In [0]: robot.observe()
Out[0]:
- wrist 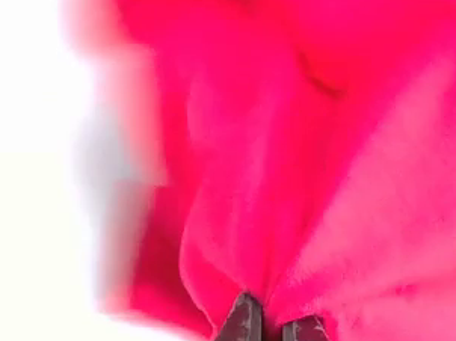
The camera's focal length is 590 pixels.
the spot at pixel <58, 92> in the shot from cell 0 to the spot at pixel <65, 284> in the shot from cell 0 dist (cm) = 9
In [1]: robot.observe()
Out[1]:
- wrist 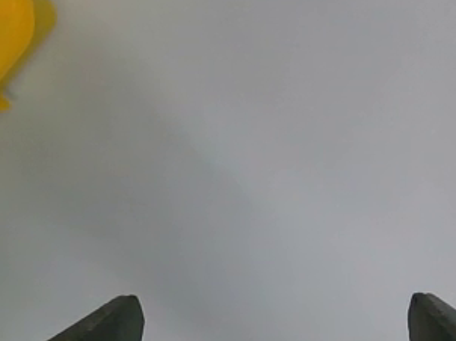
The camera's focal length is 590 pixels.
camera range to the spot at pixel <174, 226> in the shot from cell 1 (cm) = 30
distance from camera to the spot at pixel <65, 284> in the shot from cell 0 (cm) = 30
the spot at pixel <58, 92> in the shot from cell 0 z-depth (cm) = 30
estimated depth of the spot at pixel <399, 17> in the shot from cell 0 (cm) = 28
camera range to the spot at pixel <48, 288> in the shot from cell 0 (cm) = 30
